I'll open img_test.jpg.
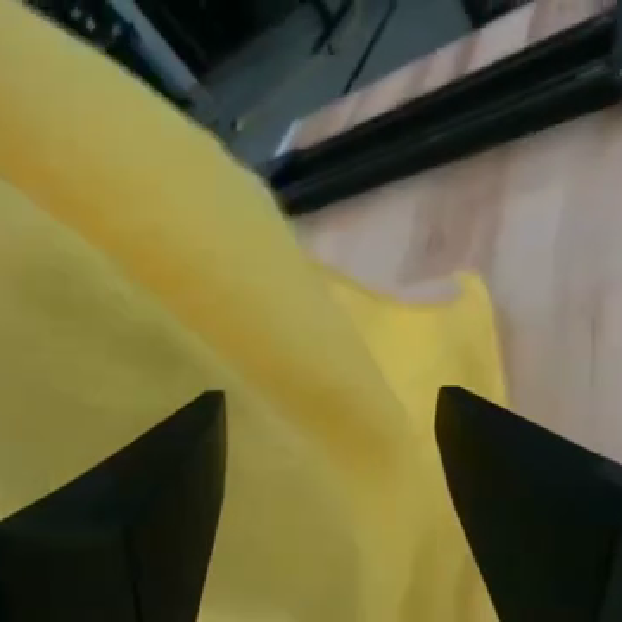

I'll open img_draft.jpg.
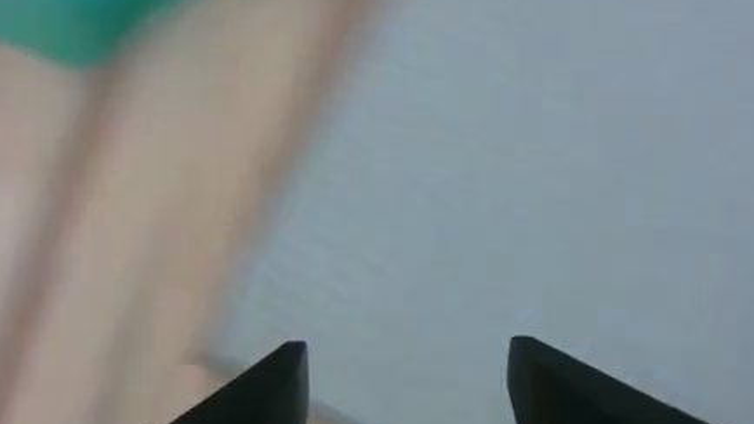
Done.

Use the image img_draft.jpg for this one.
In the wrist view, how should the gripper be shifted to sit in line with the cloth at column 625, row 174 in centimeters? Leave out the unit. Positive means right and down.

(8.1, -2.0)

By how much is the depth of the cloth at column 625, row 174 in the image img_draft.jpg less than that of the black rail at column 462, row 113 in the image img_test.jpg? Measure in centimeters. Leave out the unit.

19.5

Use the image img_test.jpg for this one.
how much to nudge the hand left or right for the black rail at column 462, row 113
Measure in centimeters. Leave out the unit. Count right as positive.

11.6

